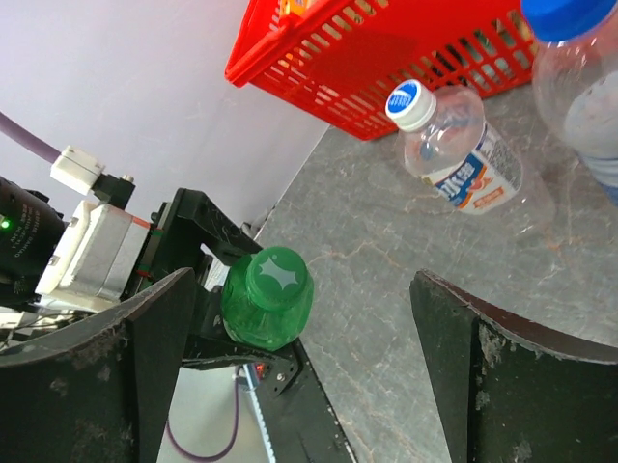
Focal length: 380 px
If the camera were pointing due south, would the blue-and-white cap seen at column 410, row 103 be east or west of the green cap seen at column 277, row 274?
West

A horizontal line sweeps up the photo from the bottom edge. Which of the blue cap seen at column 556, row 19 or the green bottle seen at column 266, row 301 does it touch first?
The green bottle

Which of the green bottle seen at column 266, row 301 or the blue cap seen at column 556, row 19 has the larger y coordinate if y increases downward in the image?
The green bottle

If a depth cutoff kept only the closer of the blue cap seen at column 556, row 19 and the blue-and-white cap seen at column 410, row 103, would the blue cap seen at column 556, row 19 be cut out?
No

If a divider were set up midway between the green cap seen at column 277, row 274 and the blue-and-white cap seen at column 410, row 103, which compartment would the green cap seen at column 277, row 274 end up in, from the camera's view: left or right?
Left

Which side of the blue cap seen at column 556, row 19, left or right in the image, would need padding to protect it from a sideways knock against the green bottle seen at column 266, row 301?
Left

